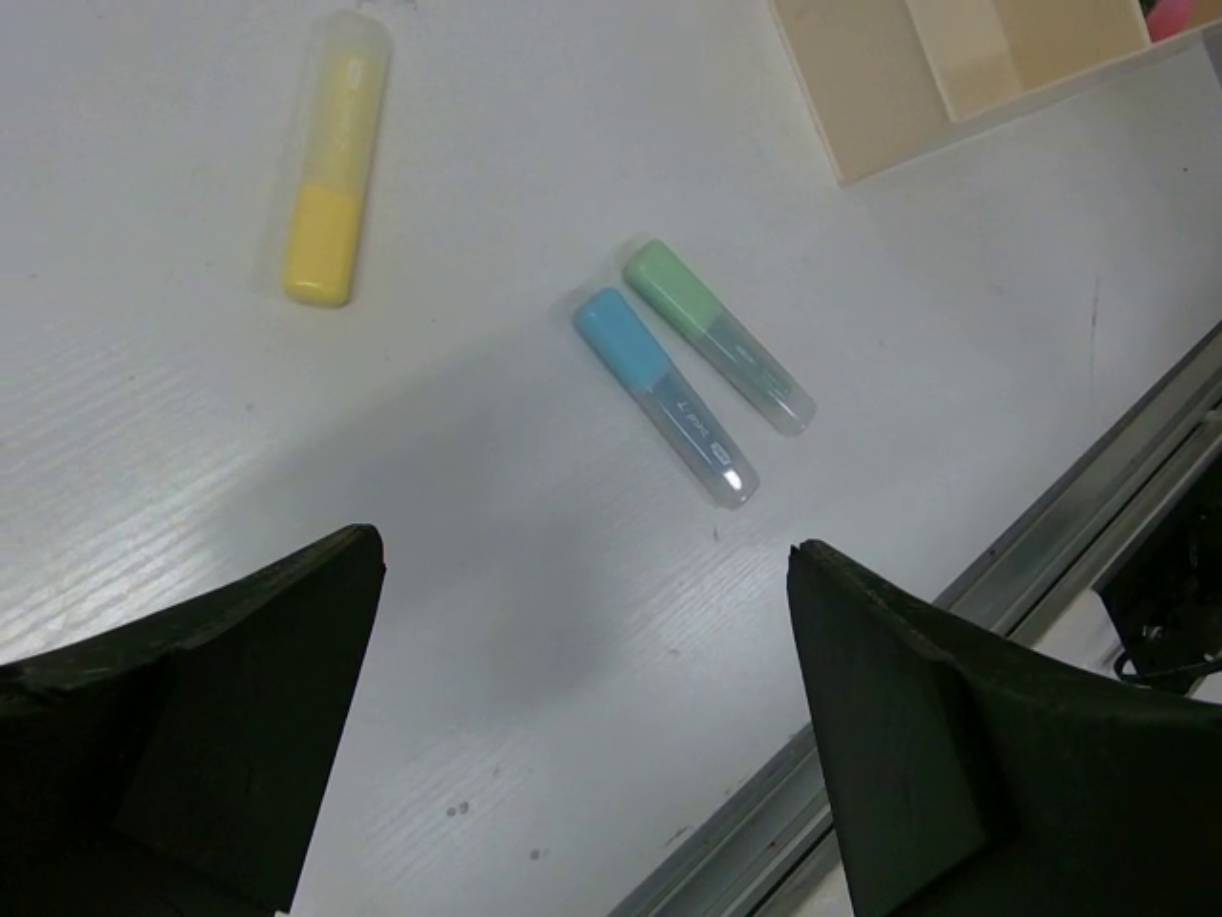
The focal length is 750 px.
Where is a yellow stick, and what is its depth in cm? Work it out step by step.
Location: (329, 182)
Edges: (304, 154), (372, 165)
Size in pixels = √((372 − 304)² + (165 − 154)²) = 69 px
Physical size ≈ 2.5 cm
Depth = focal length × physical size ÷ size in pixels = 750 × 2.5 ÷ 69 = 27.2 cm
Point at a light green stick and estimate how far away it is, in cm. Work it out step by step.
Location: (720, 335)
Edges: (633, 252), (807, 421)
Size in pixels = √((807 − 633)² + (421 − 252)²) = 243 px
Physical size ≈ 11.9 cm
Depth = focal length × physical size ÷ size in pixels = 750 × 11.9 ÷ 243 = 36.7 cm
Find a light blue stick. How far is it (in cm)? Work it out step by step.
Location: (663, 396)
Edges: (588, 300), (747, 498)
Size in pixels = √((747 − 588)² + (498 − 300)²) = 254 px
Physical size ≈ 11.8 cm
Depth = focal length × physical size ÷ size in pixels = 750 × 11.8 ÷ 254 = 34.8 cm
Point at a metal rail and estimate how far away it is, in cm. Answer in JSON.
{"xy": [1070, 518], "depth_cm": 46.9}
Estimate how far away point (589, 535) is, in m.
0.33
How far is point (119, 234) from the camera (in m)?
0.27
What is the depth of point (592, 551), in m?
0.33
